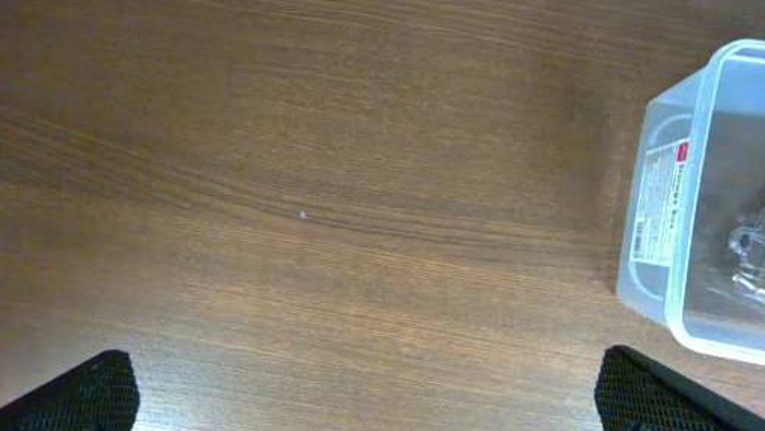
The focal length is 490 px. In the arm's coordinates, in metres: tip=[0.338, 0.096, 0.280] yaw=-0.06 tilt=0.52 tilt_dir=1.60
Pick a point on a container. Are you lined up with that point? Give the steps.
Container: pixel (725, 155)
Where the gripper would land: (388, 268)
Error right in the image: about 0.261 m
Error up in the image: about 0.090 m
Image right, in the arm's axes = (cos(yaw), sin(yaw)) = (cos(-0.06), sin(-0.06)) = (0.998, -0.060)
Image up, in the arm's axes = (-sin(yaw), cos(yaw)) = (0.060, 0.998)
Move = error right * image right + error up * image up = 0.261 * (0.998, -0.060) + 0.090 * (0.060, 0.998) = (0.266, 0.074) m
New position = tip + move = (0.338, 0.096) + (0.266, 0.074) = (0.604, 0.170) m
Length of the move = sqrt(0.266^2 + 0.074^2) = 0.276 m
Lined up (within 0.02 m)? 0.276 >= 0.02, so no
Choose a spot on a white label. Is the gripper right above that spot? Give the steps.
White label: pixel (664, 160)
Where the gripper would land: (388, 268)
Error right in the image: about 0.183 m
Error up in the image: about 0.077 m
Image right, in the arm's axes = (cos(yaw), sin(yaw)) = (cos(-0.06), sin(-0.06)) = (0.998, -0.060)
Image up, in the arm's axes = (-sin(yaw), cos(yaw)) = (0.060, 0.998)
Move = error right * image right + error up * image up = 0.183 * (0.998, -0.060) + 0.077 * (0.060, 0.998) = (0.187, 0.066) m
New position = tip + move = (0.338, 0.096) + (0.187, 0.066) = (0.525, 0.162) m
Length of the move = sqrt(0.187^2 + 0.066^2) = 0.198 m
Lined up (within 0.02 m)? 0.198 >= 0.02, so no
